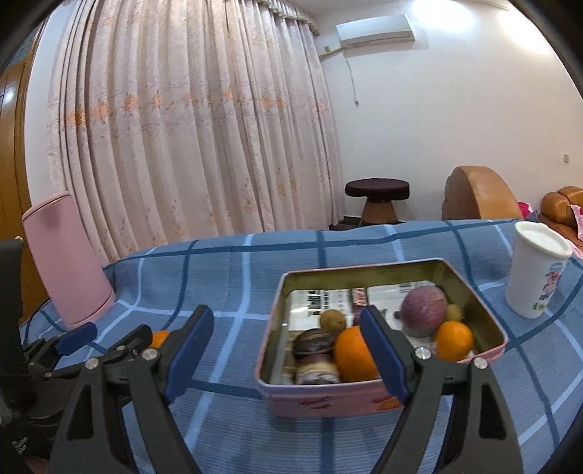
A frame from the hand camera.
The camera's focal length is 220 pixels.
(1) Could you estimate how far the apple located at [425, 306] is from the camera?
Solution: roughly 15.9cm
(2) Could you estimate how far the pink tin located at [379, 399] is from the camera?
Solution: roughly 11.7cm
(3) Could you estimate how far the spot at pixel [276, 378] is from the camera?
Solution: roughly 17.0cm
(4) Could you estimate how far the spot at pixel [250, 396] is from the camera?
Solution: roughly 15.9cm
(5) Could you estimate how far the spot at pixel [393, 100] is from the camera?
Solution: roughly 171.0cm
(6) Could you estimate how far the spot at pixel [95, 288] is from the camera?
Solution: roughly 28.5cm
